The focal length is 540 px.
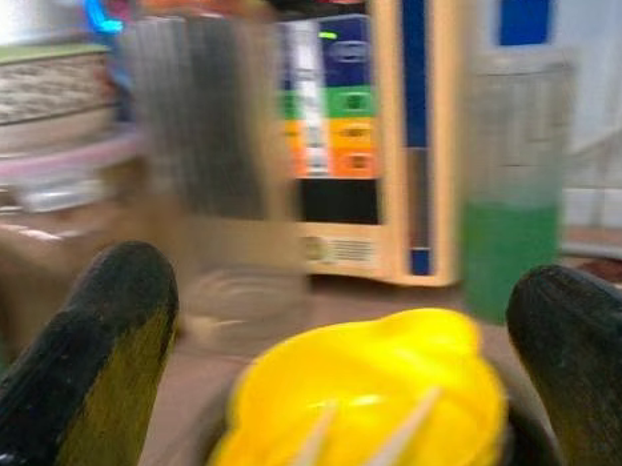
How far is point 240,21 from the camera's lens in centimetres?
29.9

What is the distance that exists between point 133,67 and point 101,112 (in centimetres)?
3.7

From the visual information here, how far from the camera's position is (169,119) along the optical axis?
0.983ft

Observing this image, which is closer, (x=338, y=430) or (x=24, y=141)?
(x=338, y=430)

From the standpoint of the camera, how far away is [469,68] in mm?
315

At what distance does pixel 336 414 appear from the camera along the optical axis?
0.815ft

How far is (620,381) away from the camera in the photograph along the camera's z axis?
0.070m

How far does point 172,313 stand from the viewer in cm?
9.8

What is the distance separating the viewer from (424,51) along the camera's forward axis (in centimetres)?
31.3

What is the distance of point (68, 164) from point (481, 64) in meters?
0.237

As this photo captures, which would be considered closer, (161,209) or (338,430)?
(338,430)

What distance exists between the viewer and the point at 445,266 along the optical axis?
361 mm

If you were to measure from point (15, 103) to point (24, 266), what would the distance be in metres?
0.090

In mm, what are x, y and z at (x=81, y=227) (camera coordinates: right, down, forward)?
(-127, -3, 297)

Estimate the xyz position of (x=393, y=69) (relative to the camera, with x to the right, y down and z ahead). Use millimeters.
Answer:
(49, -96, 322)

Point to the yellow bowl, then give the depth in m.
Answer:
[360, 425], 0.245 m

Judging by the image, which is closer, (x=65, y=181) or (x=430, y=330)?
(x=430, y=330)

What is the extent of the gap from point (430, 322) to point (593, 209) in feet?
0.987
